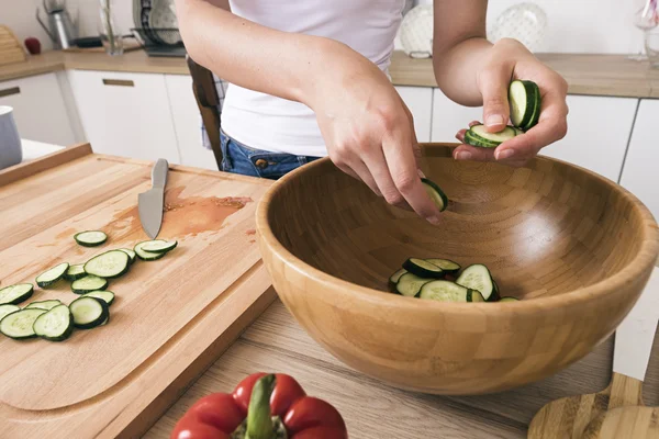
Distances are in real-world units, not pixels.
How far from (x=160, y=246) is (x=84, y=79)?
2149mm

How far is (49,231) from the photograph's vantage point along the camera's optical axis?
0.79m

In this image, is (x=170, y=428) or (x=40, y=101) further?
(x=40, y=101)

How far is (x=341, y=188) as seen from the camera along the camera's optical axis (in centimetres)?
62

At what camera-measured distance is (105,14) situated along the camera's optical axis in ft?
7.79

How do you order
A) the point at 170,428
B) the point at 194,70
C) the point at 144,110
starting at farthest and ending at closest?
the point at 144,110, the point at 194,70, the point at 170,428

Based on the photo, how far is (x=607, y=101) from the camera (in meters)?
1.40

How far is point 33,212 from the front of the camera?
0.85 metres

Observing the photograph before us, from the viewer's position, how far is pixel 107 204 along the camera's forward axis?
0.87 meters

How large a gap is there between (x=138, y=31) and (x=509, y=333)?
238cm

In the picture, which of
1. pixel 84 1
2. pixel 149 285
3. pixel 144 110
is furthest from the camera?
pixel 84 1

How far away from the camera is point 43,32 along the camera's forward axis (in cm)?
290

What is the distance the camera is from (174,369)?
470 millimetres

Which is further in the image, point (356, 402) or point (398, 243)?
point (398, 243)

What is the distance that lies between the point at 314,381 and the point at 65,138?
2.64m

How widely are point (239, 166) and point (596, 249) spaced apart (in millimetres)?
768

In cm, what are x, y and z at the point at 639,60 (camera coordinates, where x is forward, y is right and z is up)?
(168, 109, 56)

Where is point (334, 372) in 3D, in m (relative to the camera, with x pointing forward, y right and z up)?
(0.47, 0.00, -0.15)

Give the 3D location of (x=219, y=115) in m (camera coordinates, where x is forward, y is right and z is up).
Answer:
(1.38, -0.32, 0.30)

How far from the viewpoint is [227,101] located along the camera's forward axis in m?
1.08

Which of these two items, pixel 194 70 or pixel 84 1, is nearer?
pixel 194 70

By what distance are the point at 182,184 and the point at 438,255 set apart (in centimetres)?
54

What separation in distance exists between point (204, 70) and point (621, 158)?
126 cm
